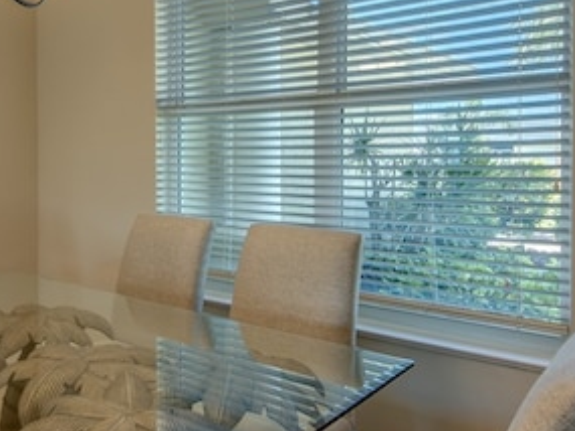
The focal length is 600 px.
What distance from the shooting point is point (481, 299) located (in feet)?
7.37

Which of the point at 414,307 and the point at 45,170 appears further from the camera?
the point at 45,170

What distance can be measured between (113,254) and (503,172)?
1.86m

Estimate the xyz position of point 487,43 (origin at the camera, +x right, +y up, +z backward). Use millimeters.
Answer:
(652, 592, -2154)

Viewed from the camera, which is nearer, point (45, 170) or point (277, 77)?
point (277, 77)

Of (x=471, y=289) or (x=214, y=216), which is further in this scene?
(x=214, y=216)

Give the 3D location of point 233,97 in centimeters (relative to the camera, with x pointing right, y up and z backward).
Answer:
(-26, 54, -268)

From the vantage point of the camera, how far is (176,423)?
1256 mm

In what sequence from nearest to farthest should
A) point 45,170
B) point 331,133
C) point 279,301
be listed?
point 279,301 → point 331,133 → point 45,170

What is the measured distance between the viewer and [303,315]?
6.56 ft

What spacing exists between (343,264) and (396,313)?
22.1 inches

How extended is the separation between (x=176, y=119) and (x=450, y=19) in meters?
1.29

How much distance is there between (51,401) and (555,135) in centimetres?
171

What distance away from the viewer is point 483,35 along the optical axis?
7.09 ft

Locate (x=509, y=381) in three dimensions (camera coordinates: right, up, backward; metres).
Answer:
(0.70, -0.53, -2.18)

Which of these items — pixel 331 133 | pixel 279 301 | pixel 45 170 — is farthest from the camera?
pixel 45 170

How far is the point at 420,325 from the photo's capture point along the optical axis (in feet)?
7.81

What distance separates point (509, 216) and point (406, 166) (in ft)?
1.25

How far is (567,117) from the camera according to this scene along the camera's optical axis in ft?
6.75

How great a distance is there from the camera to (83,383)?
1.34 meters

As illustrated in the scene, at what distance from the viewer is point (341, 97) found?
2414 mm

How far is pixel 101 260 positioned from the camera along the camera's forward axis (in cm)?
307

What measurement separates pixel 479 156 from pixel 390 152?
12.1 inches
